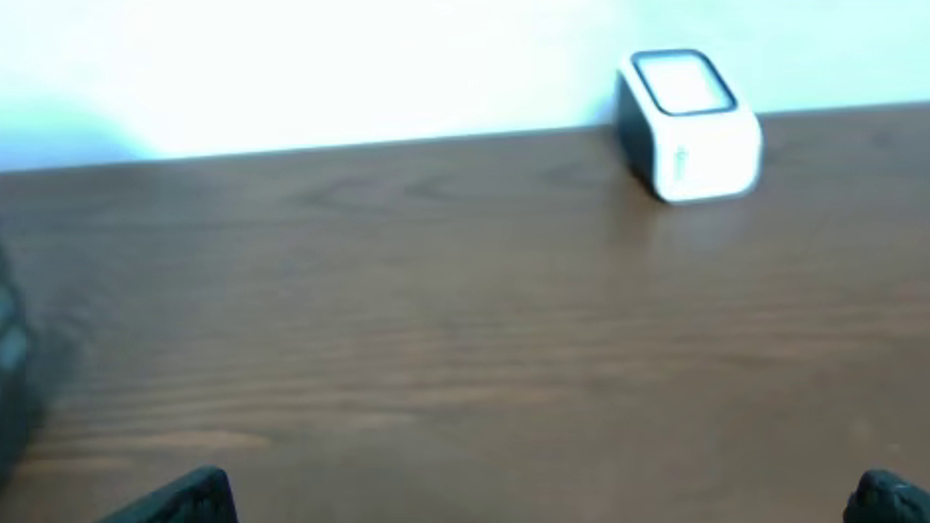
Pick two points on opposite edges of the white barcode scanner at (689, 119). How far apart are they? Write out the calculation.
Physical size ≈ 12.5 cm
Edges: (689, 50), (689, 200)
Apparent size = 200 - 50 = 150 px
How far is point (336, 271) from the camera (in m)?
0.43
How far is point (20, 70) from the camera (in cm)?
50.0
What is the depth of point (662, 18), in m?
0.61
